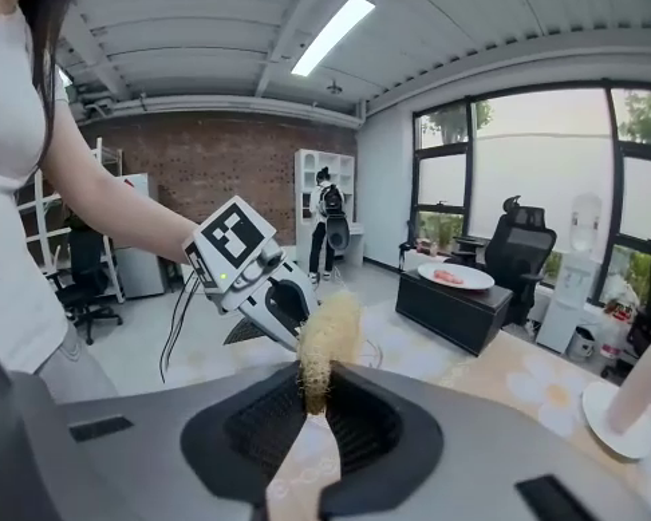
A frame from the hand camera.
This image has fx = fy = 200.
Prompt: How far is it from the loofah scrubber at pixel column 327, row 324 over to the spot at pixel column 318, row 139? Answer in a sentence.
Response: I get 3.76 m.

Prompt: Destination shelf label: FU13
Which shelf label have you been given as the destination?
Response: The destination shelf label is FU13.

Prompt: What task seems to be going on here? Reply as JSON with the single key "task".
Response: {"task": "handling a loofah-like item with hand-held grippers at a table"}

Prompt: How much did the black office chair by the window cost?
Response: I can't tell the chair's price from this photo.

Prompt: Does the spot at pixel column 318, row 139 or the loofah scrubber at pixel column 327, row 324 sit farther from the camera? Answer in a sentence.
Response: The farther one is the spot at pixel column 318, row 139.

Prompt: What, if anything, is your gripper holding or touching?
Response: A yellowish, fibrous loofah-like item

